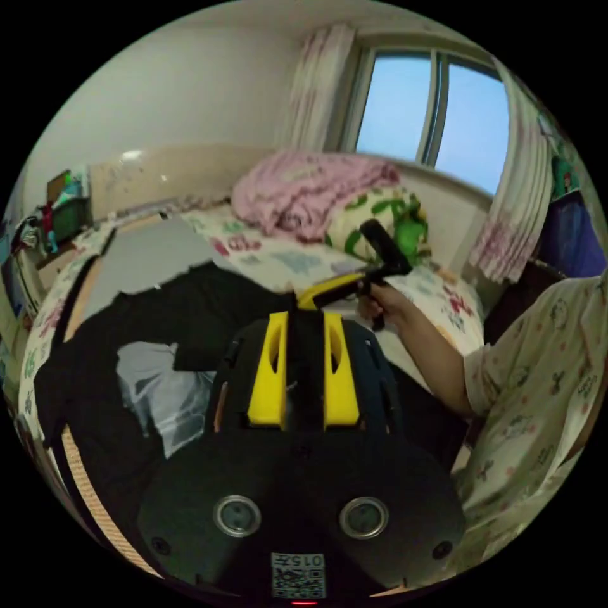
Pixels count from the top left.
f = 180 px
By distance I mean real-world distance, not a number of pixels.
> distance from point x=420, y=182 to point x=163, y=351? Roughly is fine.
163 cm.
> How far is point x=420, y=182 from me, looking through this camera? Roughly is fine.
94 cm.
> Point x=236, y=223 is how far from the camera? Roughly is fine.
86 cm.
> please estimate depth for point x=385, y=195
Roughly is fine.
69 cm.
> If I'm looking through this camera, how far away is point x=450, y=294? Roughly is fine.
64 cm.
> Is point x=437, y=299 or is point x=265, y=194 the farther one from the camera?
Point x=265, y=194.
